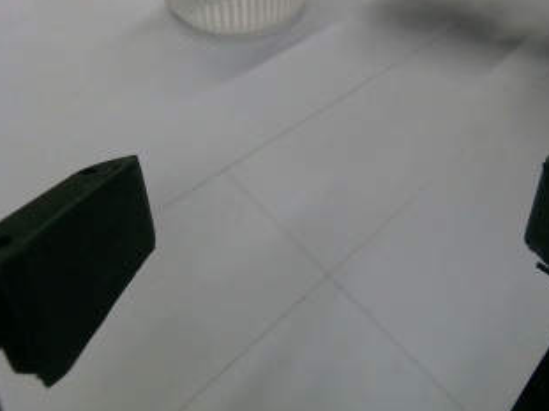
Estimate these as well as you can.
Looking at the point at (516, 357) and the point at (179, 96), the one further back is the point at (179, 96).
From the lens, the point at (332, 323) is about 19 cm away.
The point at (334, 378) is at a depth of 18 cm.
From where the picture was taken, the point at (290, 272) is about 21 cm away.
Measured from the camera, the point at (525, 25) is 35 cm away.
From where the picture was taken, the point at (505, 25) is about 35 cm away.
